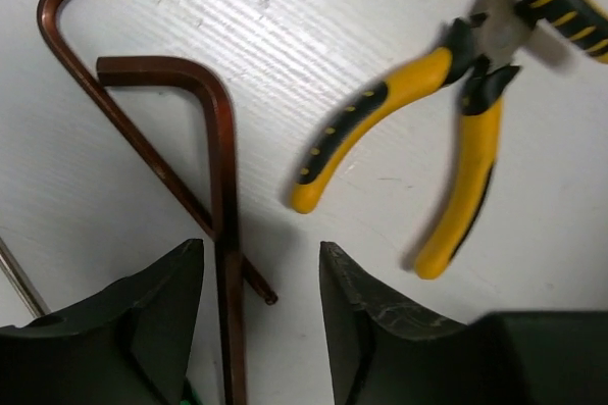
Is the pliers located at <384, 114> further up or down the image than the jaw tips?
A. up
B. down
A
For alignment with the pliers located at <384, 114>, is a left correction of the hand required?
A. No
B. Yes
A
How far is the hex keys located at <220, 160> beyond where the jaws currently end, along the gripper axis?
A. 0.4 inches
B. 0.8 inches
B
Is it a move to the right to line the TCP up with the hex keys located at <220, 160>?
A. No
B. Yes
A
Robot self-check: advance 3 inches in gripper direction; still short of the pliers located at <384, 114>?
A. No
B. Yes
A
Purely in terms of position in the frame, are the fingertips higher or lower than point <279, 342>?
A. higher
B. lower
A
